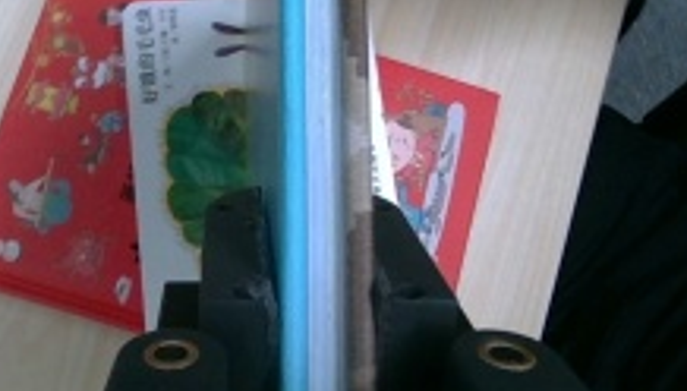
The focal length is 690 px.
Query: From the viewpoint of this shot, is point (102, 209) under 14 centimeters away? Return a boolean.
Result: false
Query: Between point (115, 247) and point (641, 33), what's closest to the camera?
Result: point (115, 247)
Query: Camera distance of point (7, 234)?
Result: approximately 31.1 centimeters
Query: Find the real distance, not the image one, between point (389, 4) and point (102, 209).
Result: approximately 19.5 centimeters
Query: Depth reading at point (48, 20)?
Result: approximately 33.4 centimeters
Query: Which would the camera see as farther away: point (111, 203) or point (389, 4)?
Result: point (389, 4)
